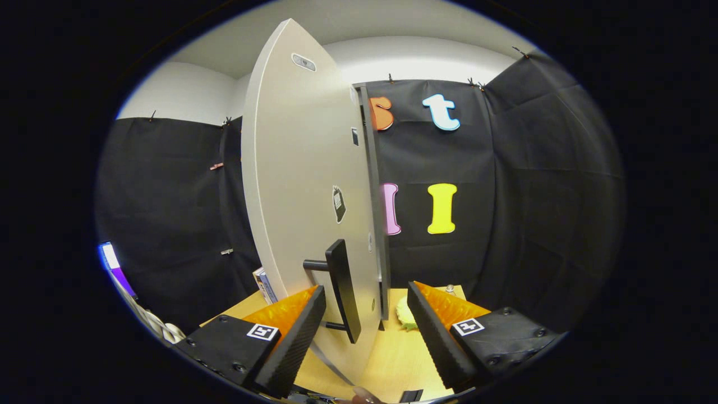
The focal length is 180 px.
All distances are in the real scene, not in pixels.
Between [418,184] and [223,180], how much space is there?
1246 millimetres

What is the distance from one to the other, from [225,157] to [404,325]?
150.8cm

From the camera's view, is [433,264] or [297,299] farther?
[433,264]

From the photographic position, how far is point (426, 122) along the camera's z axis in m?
0.806

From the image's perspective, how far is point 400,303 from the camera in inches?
25.29

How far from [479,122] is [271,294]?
145.5cm

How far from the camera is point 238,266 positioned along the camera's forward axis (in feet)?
3.410

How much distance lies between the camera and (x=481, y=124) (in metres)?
0.745

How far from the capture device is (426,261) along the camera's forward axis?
950mm

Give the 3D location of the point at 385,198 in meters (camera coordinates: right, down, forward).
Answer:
(0.111, -0.064, 0.920)

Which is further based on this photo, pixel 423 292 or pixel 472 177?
pixel 472 177

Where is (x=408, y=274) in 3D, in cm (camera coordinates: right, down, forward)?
(26.1, 43.4, 98.3)

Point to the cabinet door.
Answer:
[303,185]

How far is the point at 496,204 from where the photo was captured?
0.806 m

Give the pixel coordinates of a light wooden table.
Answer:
[392,359]

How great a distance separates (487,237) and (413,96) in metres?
0.973

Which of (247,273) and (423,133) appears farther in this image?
(247,273)

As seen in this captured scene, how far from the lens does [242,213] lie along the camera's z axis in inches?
40.00

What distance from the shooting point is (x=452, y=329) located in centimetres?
6.6
